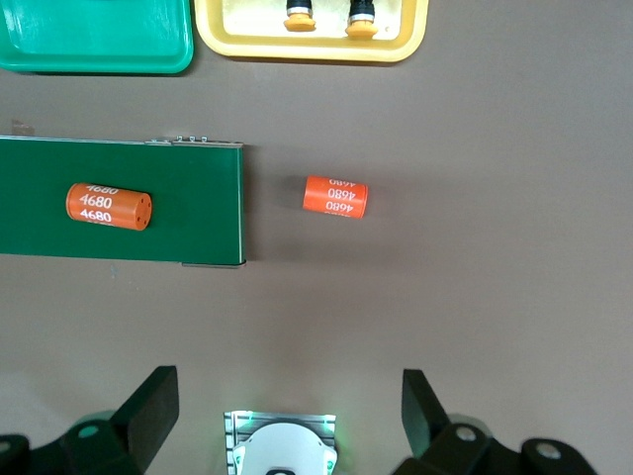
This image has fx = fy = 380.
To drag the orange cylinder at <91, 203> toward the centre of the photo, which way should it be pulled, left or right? right
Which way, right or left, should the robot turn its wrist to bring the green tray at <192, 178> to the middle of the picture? left
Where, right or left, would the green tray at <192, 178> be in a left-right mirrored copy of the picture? right
